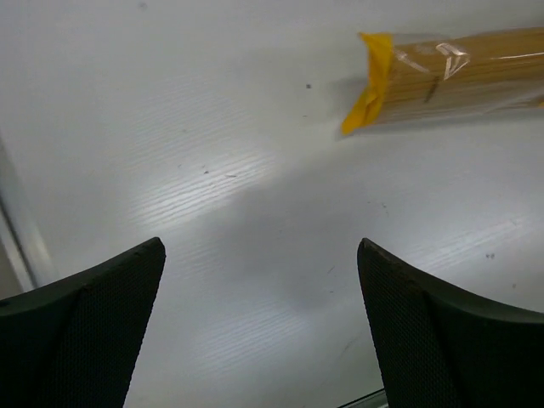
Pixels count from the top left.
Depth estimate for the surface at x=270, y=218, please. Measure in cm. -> 30.9cm.
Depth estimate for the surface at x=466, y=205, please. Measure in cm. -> 32.5cm.
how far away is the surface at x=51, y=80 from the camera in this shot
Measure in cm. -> 28.8cm.
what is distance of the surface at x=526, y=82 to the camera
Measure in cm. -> 22.5cm.
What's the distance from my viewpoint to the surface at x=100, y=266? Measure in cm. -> 11.0cm.
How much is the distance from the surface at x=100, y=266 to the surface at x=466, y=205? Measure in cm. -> 32.8cm.
